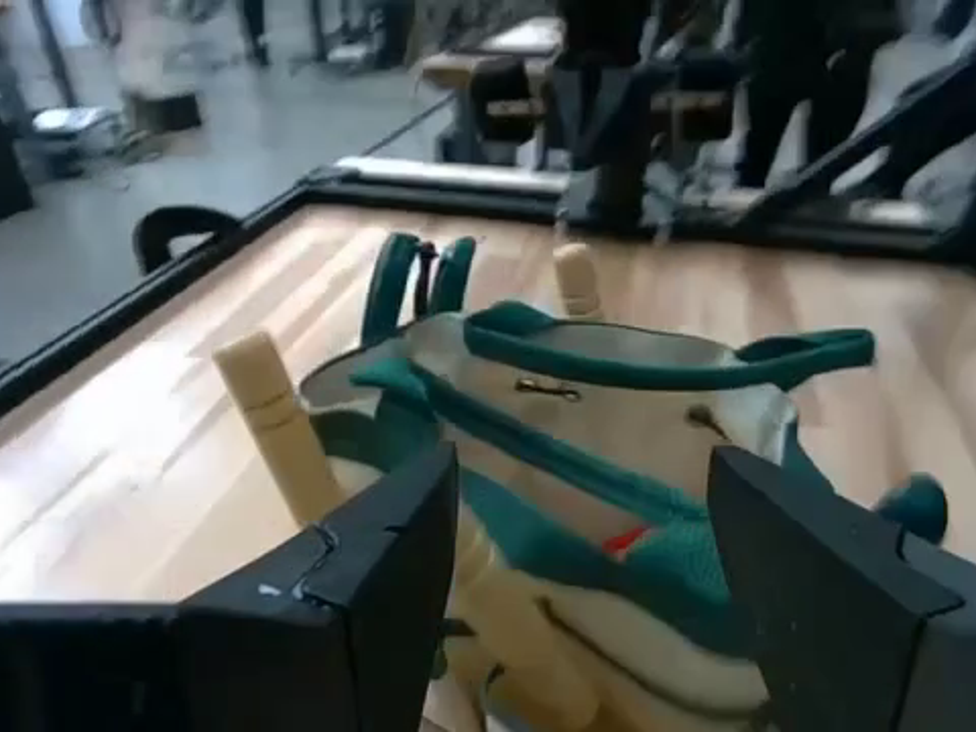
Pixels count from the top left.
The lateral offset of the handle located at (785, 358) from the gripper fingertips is 9 centimeters to the right.
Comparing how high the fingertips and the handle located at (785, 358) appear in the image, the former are lower.
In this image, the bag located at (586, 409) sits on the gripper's right.
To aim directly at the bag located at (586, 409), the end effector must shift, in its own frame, down.
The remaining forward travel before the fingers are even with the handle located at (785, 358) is 14 centimeters.
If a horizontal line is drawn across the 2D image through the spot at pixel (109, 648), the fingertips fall above it.
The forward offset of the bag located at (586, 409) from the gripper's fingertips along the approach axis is 13 centimeters.
